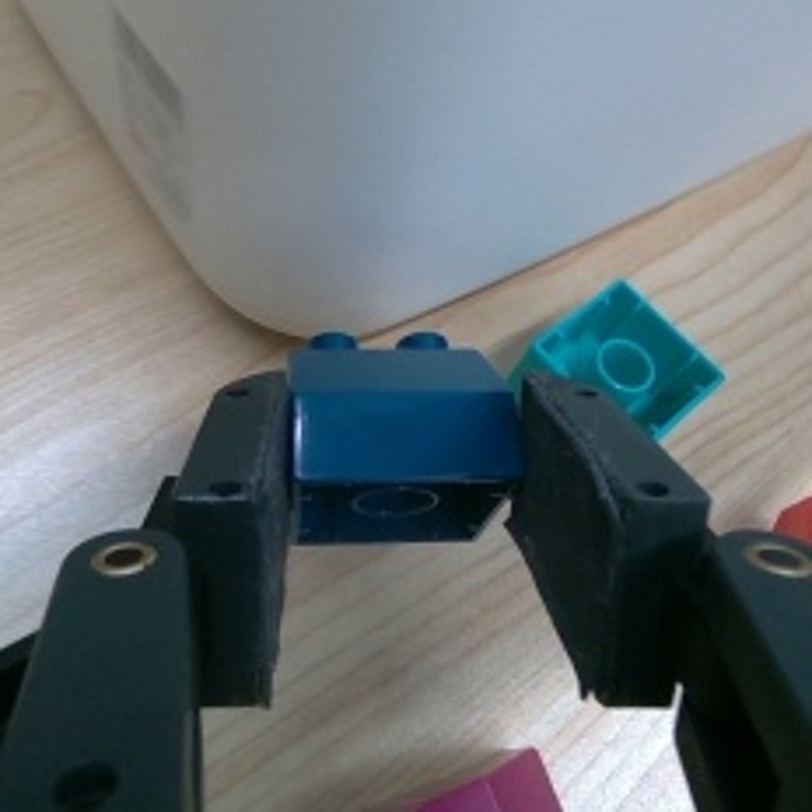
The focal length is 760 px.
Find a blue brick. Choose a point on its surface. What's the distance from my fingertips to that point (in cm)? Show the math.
Where the fingertips would meet: pixel (399, 436), depth ≈ 11.2 cm
Blue brick: pixel (614, 348), depth ≈ 16.3 cm
Ahead = object depth − fingertip depth = 16.3 − 11.2 = 5.1 cm
Right of the fingertips ≈ 5.1 cm
Down from the fingertips ≈ -1.6 cm
Total distance = √(ahead² + right² + down²) = √(5.1² + 5.1² + (-1.6)²) = 7.4 cm
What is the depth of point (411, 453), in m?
0.098
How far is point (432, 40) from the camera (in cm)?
9.6
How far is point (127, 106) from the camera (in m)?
0.147
